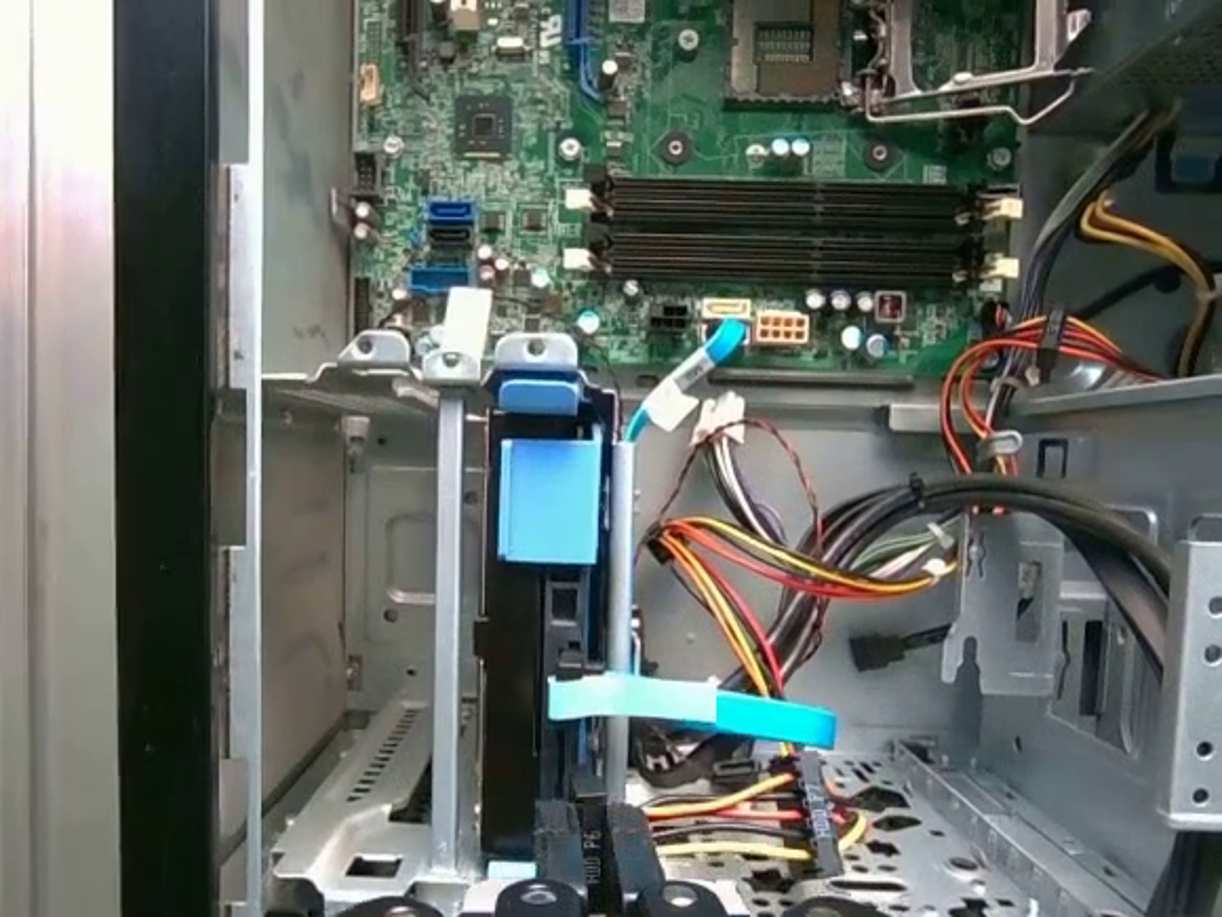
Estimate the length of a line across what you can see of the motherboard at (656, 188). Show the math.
True size ≈ 23.5 cm
Endpoints: (352, 188), (1010, 188)
Size in pixels = 1010 - 352 = 658 px
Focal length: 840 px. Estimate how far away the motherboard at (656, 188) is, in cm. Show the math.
Depth = focal length · true size / size in pixels = 840 · 23.5 / 658 = 30.0 cm
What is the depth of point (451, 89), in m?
0.306
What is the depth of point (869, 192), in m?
0.299
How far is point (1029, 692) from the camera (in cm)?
27.1
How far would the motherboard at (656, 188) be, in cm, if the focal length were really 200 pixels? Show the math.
Depth = focal length · true size / size in pixels = 200 · 23.5 / 658 = 7.1 cm
